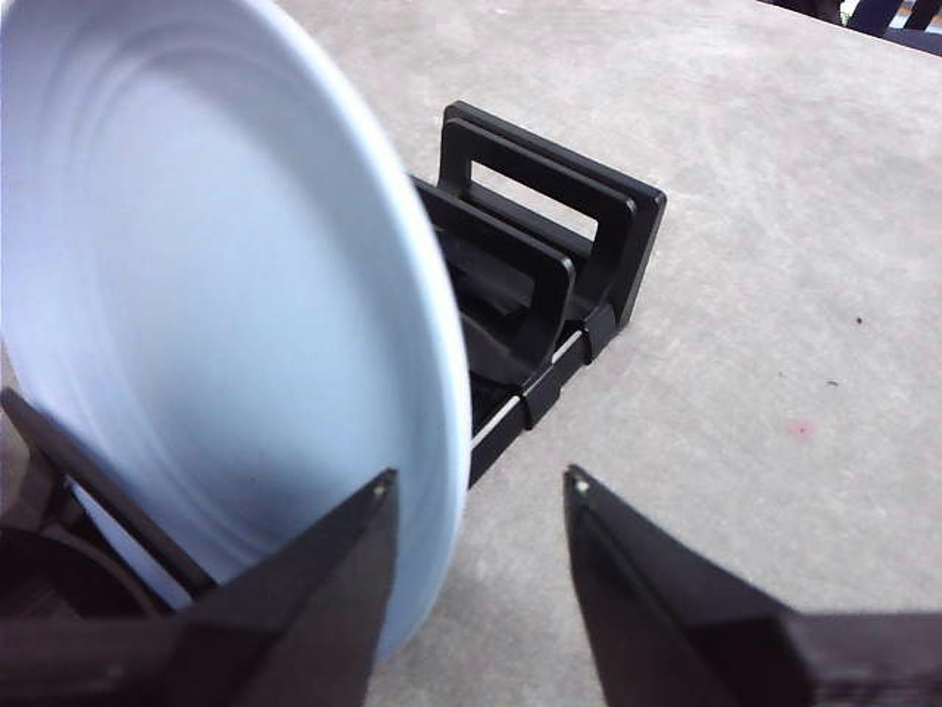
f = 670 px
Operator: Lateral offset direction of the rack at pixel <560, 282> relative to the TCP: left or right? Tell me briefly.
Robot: Looks like right.
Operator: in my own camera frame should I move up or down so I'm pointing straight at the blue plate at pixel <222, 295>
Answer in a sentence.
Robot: Head up to aim at the blue plate at pixel <222, 295>.
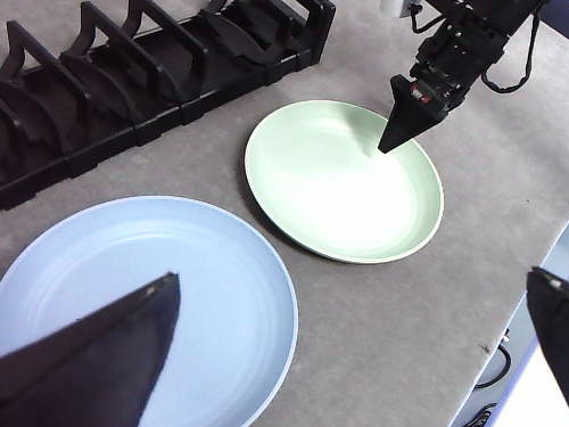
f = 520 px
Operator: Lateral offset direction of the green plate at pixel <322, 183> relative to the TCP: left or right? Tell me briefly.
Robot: Looks like left.
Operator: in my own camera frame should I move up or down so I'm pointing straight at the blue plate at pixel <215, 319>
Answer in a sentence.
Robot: Head down to aim at the blue plate at pixel <215, 319>.
